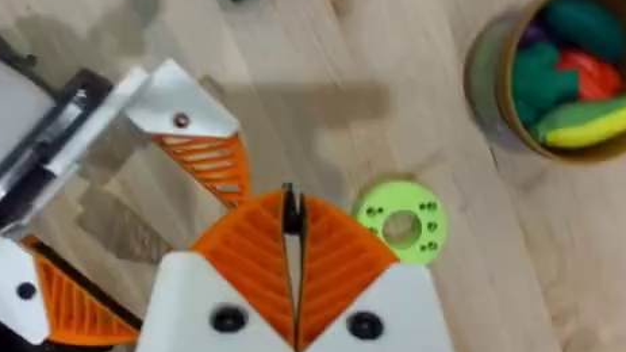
Does the gap between the lens and the spot at (349, 179) exceed 0.32 m?
A: No B: Yes
-> B
Which is nearest the camera out of the spot at (225, 4) and the spot at (154, 117)?
A: the spot at (154, 117) B: the spot at (225, 4)
-> A
Depth estimate for the spot at (572, 31), please.
A: 0.418 m B: 0.295 m
-> A
